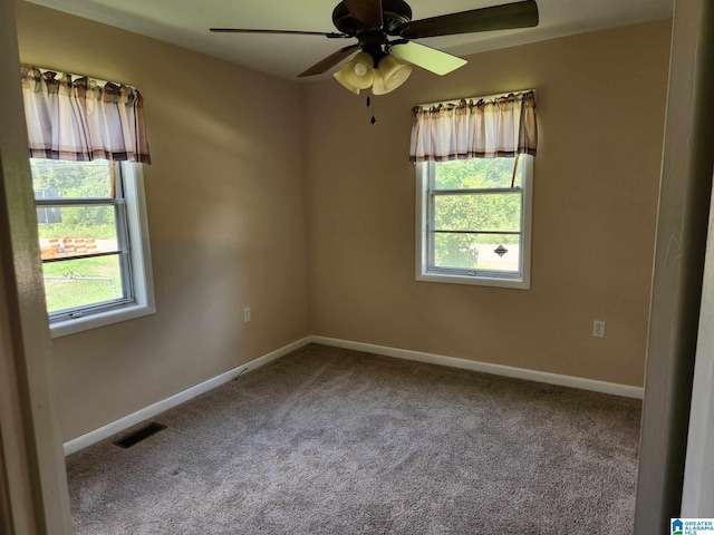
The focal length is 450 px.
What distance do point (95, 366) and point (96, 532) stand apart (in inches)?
40.4

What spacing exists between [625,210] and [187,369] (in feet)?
10.4

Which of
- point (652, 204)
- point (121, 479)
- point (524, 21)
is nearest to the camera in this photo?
point (524, 21)

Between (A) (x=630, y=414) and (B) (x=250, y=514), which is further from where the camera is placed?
(A) (x=630, y=414)

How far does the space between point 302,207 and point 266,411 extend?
6.39 ft

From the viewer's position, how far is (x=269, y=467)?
241 cm

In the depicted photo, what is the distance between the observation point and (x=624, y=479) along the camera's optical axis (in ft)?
7.32

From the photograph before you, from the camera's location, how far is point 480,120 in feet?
10.7

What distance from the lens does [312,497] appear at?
2.16 meters

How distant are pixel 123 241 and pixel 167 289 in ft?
1.38

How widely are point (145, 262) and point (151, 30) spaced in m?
1.43

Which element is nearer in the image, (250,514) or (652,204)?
(250,514)

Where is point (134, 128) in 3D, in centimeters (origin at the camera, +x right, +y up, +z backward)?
(-134, 84, -274)

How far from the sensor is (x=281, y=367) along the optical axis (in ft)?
12.6

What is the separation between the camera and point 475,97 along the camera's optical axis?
10.9 ft

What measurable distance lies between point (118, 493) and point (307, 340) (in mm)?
2361

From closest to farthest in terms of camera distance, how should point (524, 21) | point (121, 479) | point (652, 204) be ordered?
1. point (524, 21)
2. point (121, 479)
3. point (652, 204)

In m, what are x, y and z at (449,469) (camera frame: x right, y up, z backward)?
(0.48, -1.05, -2.36)

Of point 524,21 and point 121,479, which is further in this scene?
point 121,479

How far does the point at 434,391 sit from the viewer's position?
332cm

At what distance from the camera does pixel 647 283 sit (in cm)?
297

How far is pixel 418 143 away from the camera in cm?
352

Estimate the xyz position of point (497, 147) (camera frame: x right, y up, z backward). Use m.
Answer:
(0.99, 0.85, -3.23)
